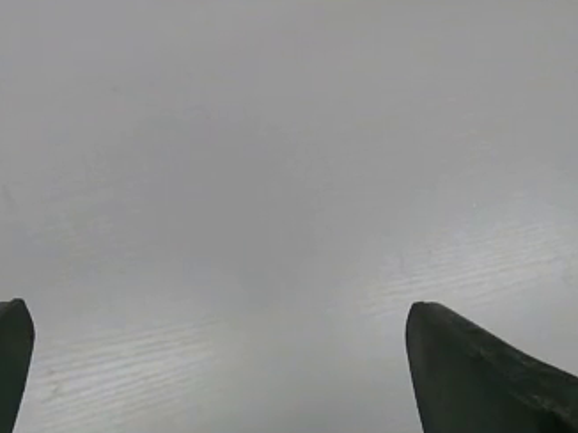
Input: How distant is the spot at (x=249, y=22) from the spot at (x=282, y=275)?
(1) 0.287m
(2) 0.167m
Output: 2
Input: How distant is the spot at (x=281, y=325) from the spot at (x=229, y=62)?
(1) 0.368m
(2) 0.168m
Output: 2
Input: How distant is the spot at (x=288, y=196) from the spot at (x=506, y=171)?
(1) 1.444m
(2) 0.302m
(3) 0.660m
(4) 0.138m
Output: 4
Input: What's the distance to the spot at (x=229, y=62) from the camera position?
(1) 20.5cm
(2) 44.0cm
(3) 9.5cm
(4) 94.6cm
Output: 2
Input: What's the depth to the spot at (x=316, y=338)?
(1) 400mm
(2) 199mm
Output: 1
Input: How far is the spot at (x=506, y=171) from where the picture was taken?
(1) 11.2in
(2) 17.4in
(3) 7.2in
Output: 2
